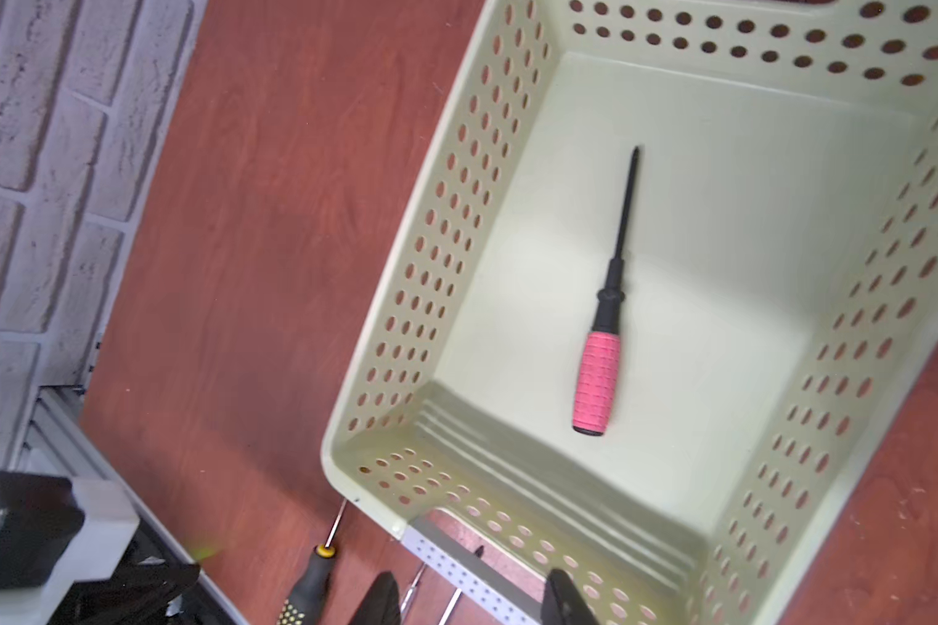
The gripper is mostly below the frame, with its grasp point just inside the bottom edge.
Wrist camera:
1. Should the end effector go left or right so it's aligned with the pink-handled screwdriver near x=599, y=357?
right
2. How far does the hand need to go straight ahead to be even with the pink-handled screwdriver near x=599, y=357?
approx. 15.5 centimetres
